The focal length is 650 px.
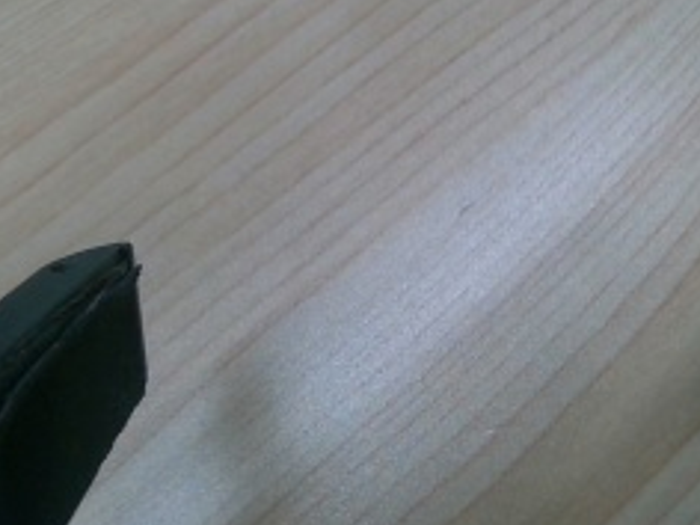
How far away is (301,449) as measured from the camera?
4.84 inches

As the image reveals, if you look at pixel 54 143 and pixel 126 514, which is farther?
pixel 54 143

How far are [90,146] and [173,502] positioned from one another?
0.082m

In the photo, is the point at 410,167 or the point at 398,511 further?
the point at 410,167

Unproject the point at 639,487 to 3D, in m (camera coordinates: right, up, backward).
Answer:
(0.052, -0.040, -0.115)

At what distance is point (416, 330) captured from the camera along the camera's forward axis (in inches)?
5.05

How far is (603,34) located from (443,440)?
100mm

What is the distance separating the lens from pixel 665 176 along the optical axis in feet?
0.439

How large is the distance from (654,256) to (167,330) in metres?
0.100

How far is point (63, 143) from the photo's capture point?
0.151 metres

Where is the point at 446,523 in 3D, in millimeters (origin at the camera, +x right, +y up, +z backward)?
(17, -46, -116)

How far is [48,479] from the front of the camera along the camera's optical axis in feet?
0.235

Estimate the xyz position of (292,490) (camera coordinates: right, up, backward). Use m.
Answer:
(-0.011, -0.042, -0.121)

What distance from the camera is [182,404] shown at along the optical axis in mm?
128

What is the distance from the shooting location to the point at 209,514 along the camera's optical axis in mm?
121

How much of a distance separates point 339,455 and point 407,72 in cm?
8.6

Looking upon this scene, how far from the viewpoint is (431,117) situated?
0.144 metres

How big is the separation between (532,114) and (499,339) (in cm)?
5.2

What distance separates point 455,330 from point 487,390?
13mm

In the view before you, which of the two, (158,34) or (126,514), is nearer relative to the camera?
(126,514)

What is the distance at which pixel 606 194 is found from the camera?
0.134 metres
